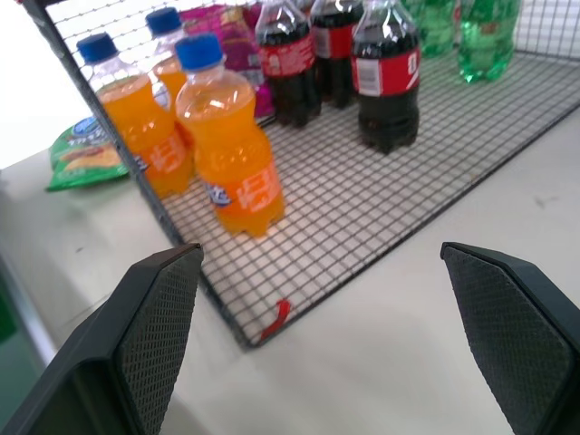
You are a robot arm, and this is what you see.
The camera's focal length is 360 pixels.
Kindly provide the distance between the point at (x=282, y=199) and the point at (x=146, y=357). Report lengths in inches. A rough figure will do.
10
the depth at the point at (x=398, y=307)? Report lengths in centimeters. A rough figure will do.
23
